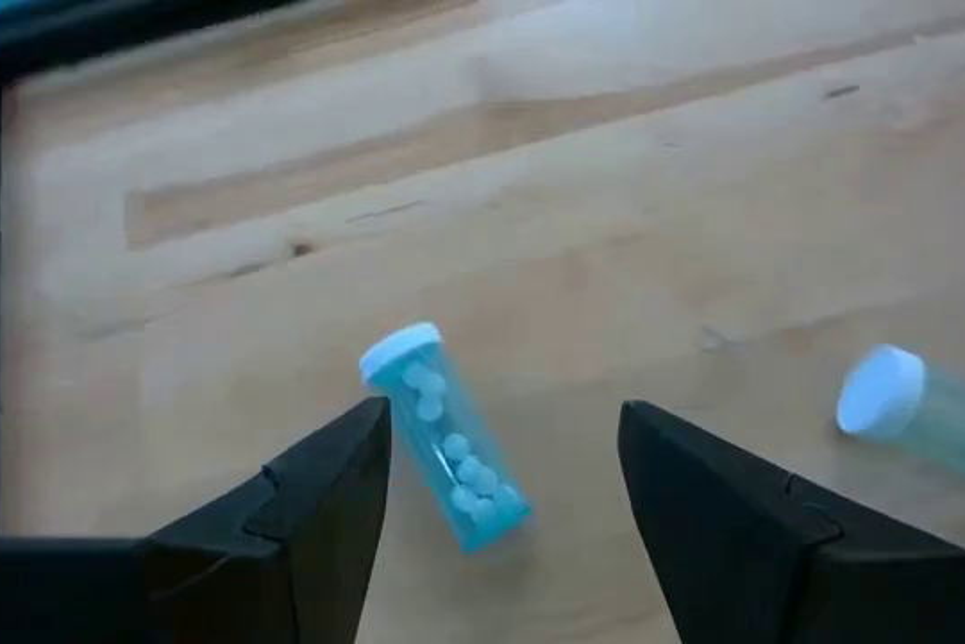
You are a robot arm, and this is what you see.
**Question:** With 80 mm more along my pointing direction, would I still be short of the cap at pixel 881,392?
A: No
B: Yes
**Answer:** A

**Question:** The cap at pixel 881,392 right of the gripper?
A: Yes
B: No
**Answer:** A

